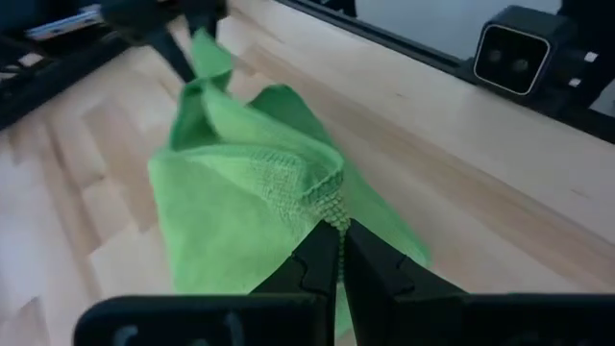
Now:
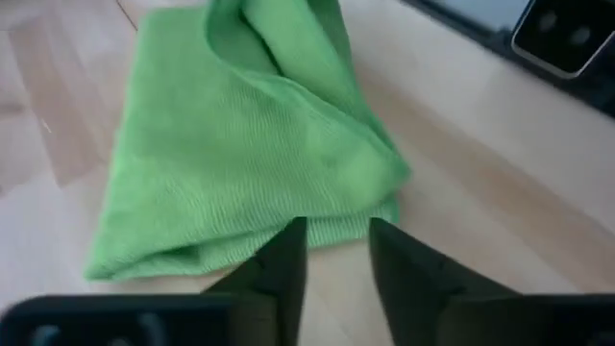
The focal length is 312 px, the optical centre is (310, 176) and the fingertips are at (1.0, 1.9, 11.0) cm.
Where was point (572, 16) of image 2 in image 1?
[511, 52]
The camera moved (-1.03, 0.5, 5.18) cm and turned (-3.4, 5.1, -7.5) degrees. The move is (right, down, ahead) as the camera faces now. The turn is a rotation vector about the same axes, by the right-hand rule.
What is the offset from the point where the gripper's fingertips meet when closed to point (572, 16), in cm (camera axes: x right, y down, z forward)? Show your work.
In image 1: (511, 52)
Lens distortion: small
Without the rotation = (511, 52) rotated by (3.4, -5.1, 7.5) degrees = (493, 62)
Parallax in x = 493 - 572 = -79 px
Pixels from centre = 493 - 310 = 183 px
Depth = (focal length × move right - pixels from centre × move ahead) / parallax = (312 × (-1.03) - 183 × 5.18) / (-79) = (-321.36 - 947.94) / (-79) = -1269.3 / (-79) = 16.1 cm
Right of the camera ≈ 13.7 cm
Down from the camera ≈ -8.3 cm
Offset = (right, down, depth) - fingertips = (13.7, -8.3, 16.1) - (1.0, 1.9, 11.0) = (12.7, -10.2, 5.1) cm
Would closing now pinch that exact spot? no
